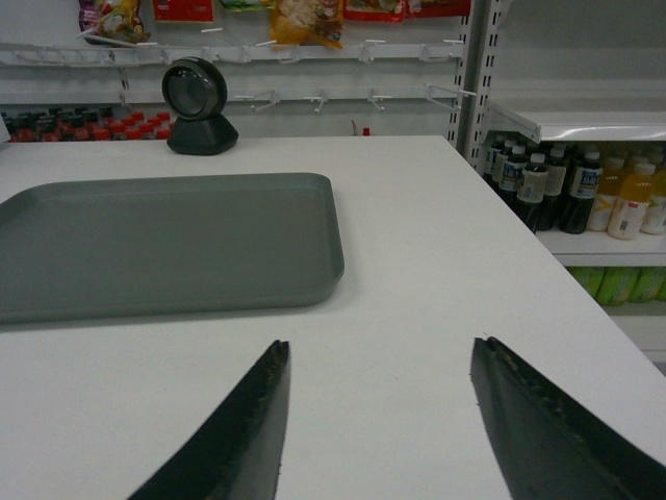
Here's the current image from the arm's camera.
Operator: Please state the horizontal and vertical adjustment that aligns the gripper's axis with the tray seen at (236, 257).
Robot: It's 4.1 in left and 4.6 in down in the gripper's frame.
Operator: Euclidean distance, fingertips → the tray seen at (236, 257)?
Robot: About 11.3 in straight-line.
